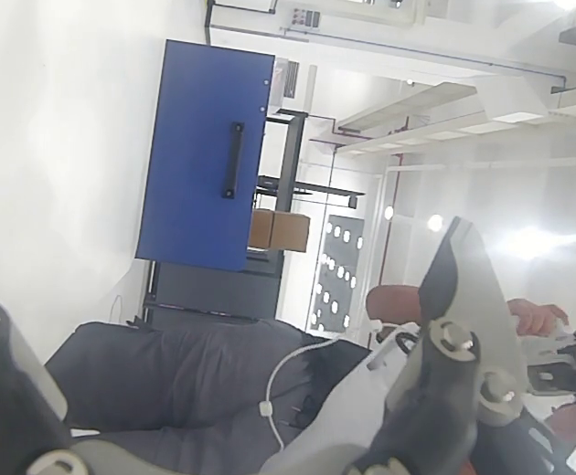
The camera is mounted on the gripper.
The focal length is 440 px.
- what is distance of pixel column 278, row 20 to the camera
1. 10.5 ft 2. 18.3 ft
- 2
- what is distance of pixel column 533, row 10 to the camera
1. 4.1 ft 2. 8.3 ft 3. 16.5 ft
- 3
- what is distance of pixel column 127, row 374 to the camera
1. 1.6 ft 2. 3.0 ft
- 2
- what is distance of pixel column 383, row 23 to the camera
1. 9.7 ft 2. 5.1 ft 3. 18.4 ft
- 3
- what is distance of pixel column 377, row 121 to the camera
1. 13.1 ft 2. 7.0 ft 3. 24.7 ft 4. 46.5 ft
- 3
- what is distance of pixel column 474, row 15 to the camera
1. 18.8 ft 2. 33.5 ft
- 1
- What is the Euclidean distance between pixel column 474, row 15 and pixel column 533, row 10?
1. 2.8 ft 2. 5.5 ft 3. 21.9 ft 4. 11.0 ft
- 1
